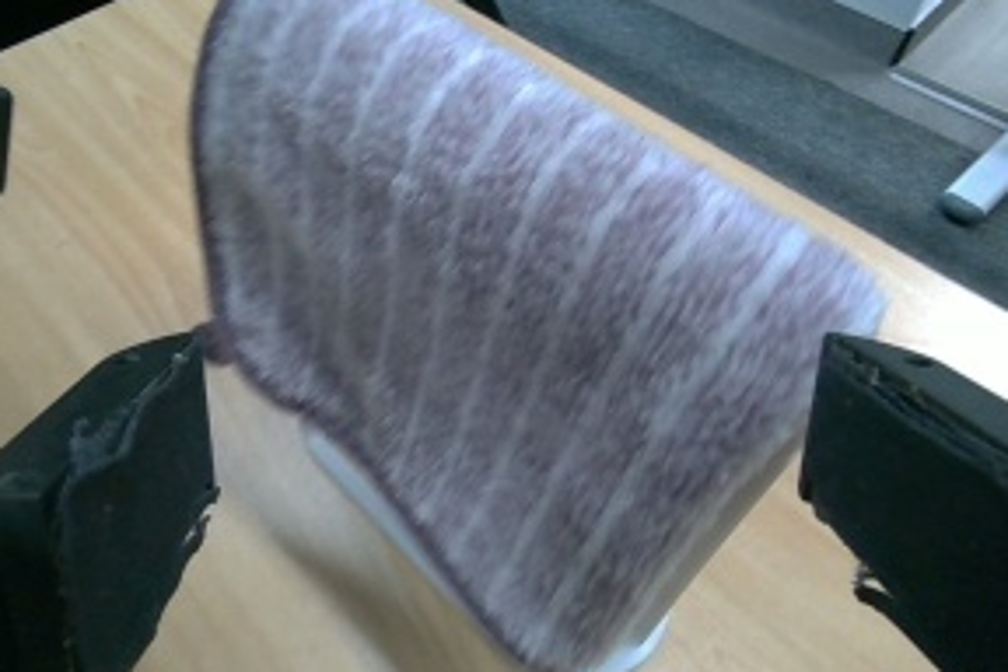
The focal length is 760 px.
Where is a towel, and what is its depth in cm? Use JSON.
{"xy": [530, 313], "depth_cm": 14.2}
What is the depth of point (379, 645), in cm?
26.6
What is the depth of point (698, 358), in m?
0.13
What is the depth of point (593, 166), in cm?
13.3
